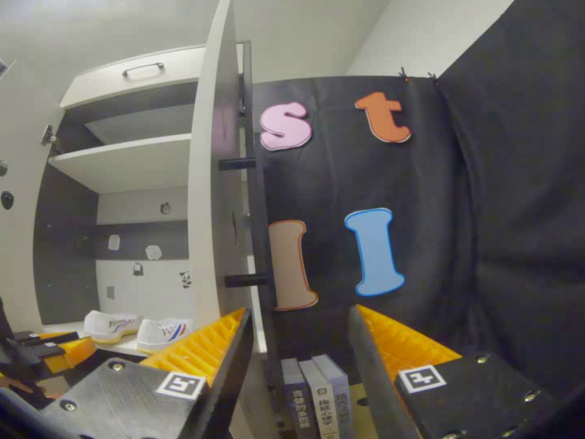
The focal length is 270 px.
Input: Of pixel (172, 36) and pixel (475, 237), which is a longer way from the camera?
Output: pixel (172, 36)
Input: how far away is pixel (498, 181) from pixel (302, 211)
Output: 63.2 cm
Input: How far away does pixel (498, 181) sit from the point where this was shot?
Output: 59.2 cm
